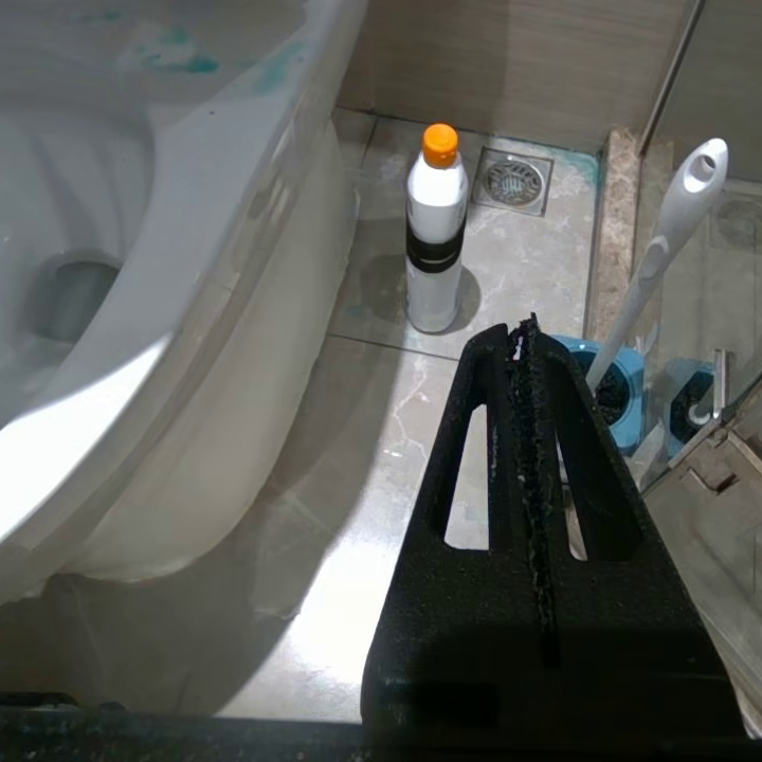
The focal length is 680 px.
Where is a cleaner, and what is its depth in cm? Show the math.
Pixel: (437, 228)
Endpoints: (406, 227), (465, 228)
Size in pixels = sqrt((465 - 406)**2 + (228 - 227)**2) = 59 px
Actual size ~ 5.7 cm
Distance = focal length * actual size / size in pixels = 680 * 5.7 / 59 = 65.7 cm
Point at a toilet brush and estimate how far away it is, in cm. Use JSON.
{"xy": [667, 239], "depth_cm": 41.4}
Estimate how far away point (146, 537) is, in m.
0.595
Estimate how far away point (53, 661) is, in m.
0.654
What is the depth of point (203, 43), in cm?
43.8
